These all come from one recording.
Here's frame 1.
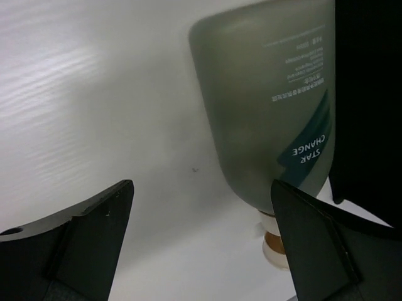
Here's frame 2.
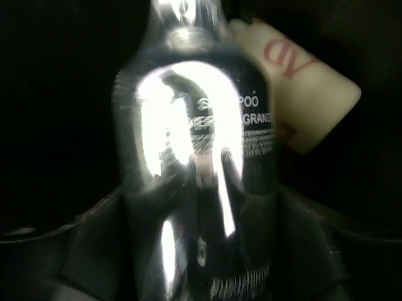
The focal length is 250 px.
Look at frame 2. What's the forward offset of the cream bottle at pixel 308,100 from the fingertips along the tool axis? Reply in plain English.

The fingertips would draw even with the cream bottle at pixel 308,100 after a forward move of 8.4 centimetres.

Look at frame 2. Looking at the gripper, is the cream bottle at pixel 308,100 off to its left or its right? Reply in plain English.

Compared with the jaws, the cream bottle at pixel 308,100 is off to the right.

